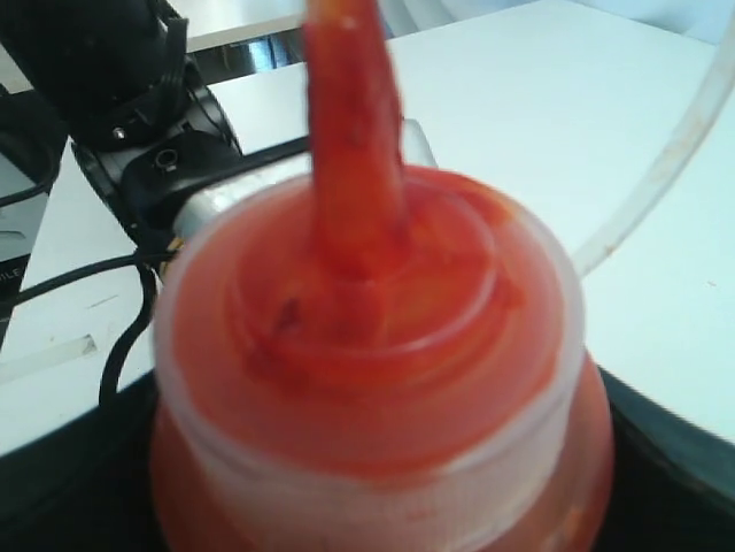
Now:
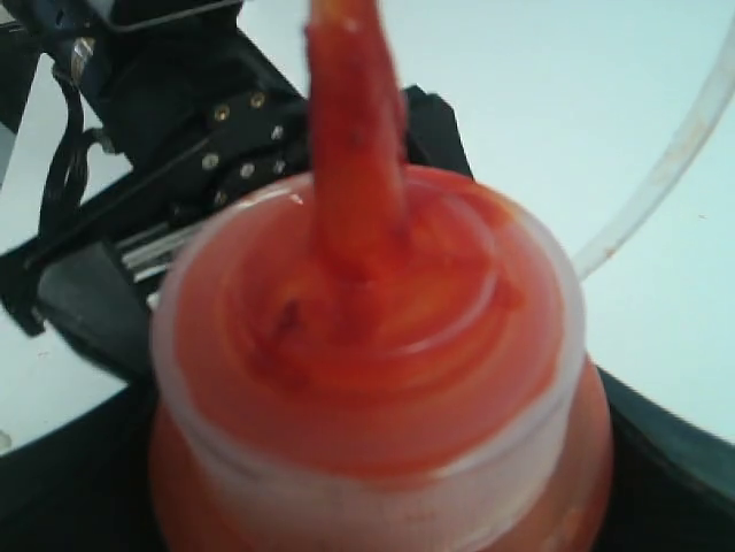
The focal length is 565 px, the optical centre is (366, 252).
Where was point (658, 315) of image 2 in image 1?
[675, 383]
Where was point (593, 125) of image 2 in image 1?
[604, 189]
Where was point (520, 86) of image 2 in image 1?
[532, 150]
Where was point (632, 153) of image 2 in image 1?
[643, 217]
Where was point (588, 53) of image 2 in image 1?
[598, 118]
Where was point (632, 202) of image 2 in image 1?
[645, 267]
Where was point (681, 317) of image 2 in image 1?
[697, 386]
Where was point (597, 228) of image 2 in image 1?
[611, 293]
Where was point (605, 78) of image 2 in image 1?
[615, 143]
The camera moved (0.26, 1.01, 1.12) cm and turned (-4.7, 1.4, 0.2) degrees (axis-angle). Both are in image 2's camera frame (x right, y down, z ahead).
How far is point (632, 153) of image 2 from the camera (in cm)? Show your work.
Match in image 1: (643, 217)
Lens distortion: small
Corrected for the turn = (643, 217) rotated by (4.7, -1.4, -0.2) degrees = (628, 170)
Parallax in y = 170 - 153 = 17 px
Pixels from centre = 170 - 252 = -82 px
Depth = (focal length * move down - pixels from centre * move ahead) / parallax = (565 * 1.01 - (-82) * 1.12) / 17 = (570.65 - (-91.84)) / 17 = 662.49 / 17 = 39.0 cm
